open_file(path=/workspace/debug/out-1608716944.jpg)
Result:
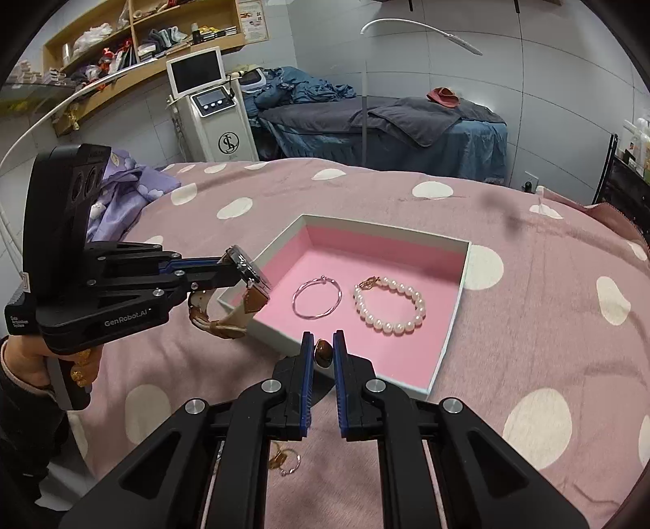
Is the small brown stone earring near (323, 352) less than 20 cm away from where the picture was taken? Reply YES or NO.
YES
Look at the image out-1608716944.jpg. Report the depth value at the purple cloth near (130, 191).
50.0 cm
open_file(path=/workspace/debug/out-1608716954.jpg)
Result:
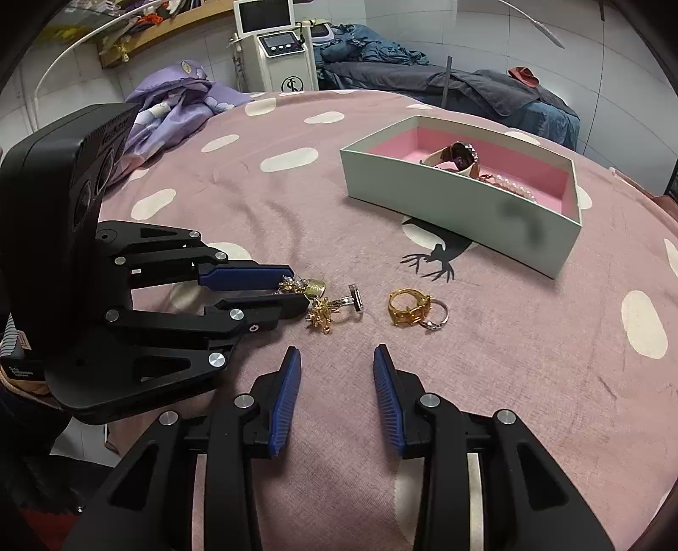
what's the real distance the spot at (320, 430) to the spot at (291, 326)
6.3 cm
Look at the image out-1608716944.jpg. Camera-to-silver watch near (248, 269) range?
15.2 cm
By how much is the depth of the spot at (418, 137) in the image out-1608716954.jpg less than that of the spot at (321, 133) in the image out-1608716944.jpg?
80.4 cm
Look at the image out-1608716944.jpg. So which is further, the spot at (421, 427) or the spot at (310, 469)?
The spot at (310, 469)
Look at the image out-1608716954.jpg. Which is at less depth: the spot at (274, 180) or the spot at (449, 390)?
The spot at (449, 390)
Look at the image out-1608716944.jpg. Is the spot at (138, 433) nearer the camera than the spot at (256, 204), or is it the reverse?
The spot at (138, 433)
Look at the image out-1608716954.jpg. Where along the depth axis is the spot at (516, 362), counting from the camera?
11.0 cm
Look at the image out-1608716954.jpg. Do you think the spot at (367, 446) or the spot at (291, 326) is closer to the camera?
The spot at (367, 446)
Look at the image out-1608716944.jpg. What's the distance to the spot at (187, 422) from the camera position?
5.8 cm
